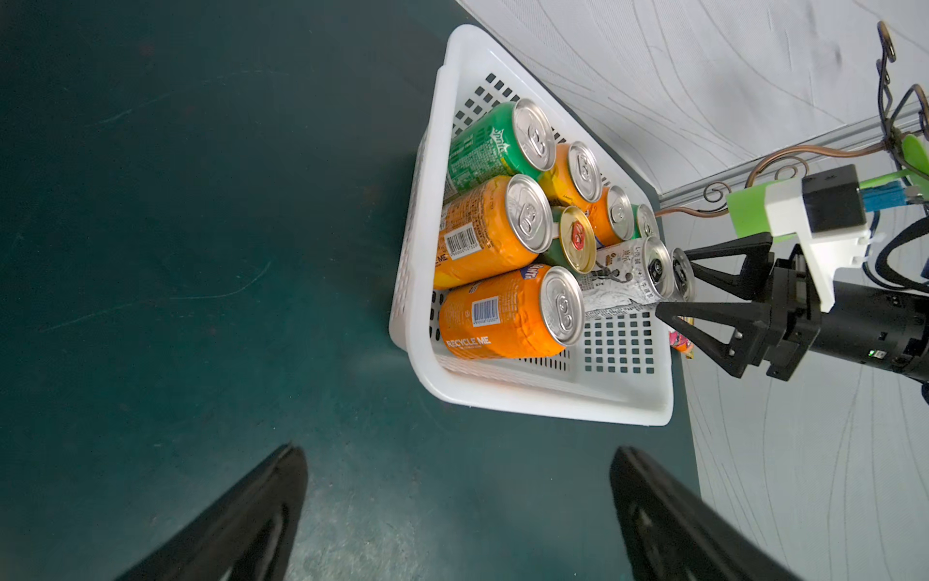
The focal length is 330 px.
Between the white perforated basket at column 607, row 380 and the green can at column 508, row 144, the one closer to the camera is the green can.
The orange can at column 514, row 315 has a width of 5.9cm.
The estimate for the length of the orange can at column 514, row 315 is 11.7cm.
